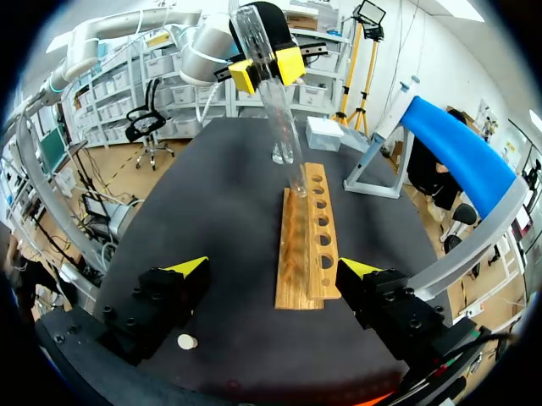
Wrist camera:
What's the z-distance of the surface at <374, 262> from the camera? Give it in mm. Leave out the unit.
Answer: 271
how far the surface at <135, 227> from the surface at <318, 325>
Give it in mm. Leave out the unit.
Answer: 384
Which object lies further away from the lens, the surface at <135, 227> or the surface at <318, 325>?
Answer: surface at <135, 227>
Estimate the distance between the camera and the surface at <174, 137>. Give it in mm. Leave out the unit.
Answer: 1987
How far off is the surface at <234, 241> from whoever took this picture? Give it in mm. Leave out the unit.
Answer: 296
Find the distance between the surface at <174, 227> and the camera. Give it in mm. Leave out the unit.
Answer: 304
